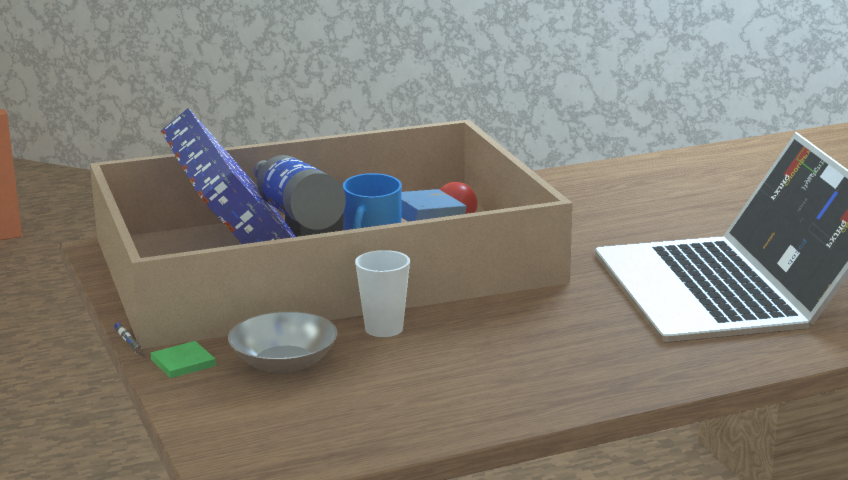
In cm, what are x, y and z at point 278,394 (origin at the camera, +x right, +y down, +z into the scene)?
(-17.5, 18.5, 179.8)

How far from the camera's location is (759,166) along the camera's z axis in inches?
99.81

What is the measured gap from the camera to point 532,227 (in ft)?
6.70

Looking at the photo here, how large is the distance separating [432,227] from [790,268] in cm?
49.1

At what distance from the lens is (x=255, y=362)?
1.82 meters

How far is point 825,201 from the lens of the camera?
203.3 centimetres

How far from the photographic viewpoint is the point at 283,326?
1.92m

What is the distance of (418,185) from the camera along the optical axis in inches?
94.37

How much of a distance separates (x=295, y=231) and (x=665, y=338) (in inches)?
24.10

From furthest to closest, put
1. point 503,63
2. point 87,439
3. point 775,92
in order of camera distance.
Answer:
point 503,63
point 775,92
point 87,439

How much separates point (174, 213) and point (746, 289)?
2.819ft

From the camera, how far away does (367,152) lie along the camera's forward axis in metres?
2.35

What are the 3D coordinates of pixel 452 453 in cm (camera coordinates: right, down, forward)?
(3.2, 23.7, 166.6)

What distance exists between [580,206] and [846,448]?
1.23 metres

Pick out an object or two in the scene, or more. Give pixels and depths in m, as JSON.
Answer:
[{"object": "tile", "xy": [183, 359], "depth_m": 1.864}, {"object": "bottle", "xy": [300, 191], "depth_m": 1.980}]

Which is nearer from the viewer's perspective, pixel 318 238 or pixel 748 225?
pixel 318 238

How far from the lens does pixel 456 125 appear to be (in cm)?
238.1
